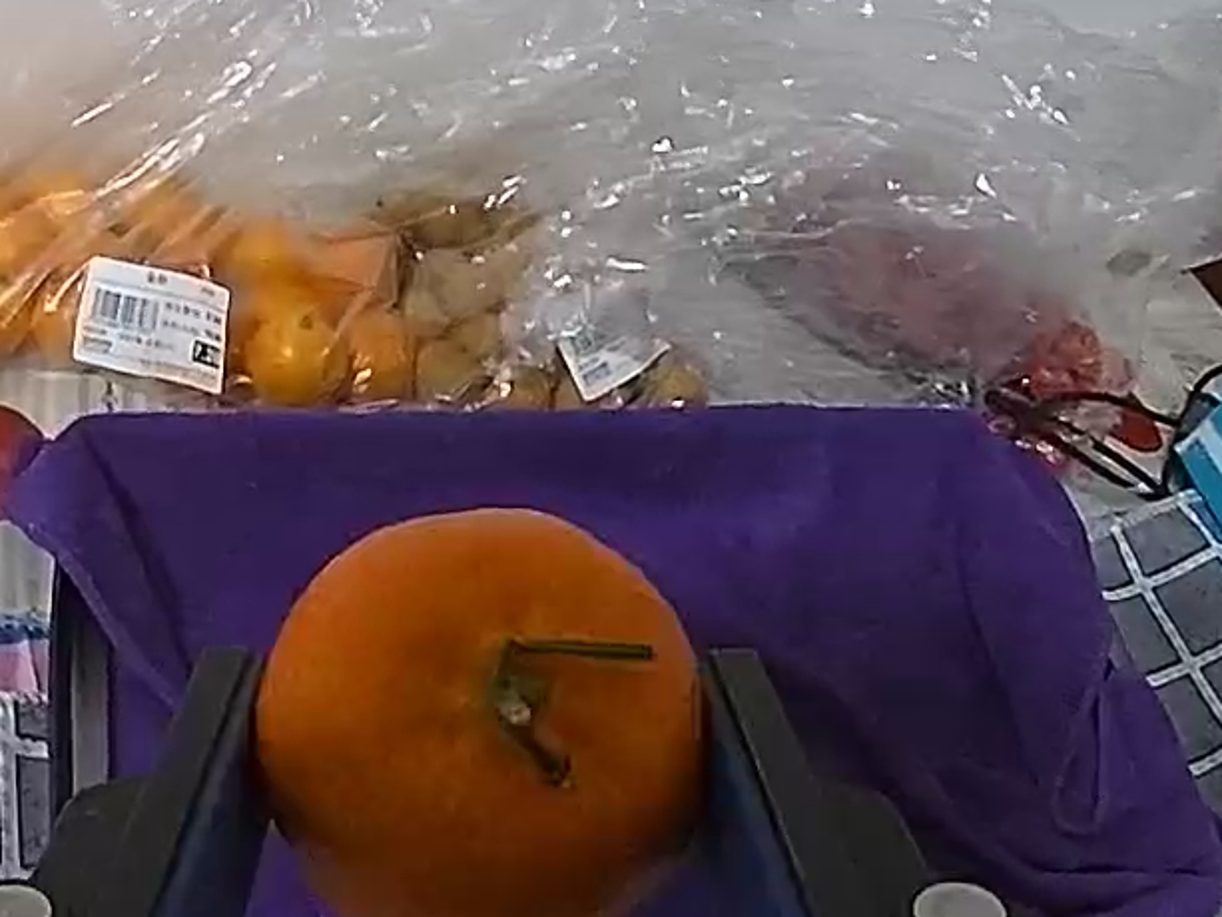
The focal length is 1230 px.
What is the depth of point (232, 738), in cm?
9.7
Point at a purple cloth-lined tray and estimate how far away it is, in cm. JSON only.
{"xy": [898, 563], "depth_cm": 41.0}
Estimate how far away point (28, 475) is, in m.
0.339
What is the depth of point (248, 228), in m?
0.418
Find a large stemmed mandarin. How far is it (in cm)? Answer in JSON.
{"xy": [479, 732], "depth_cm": 9.4}
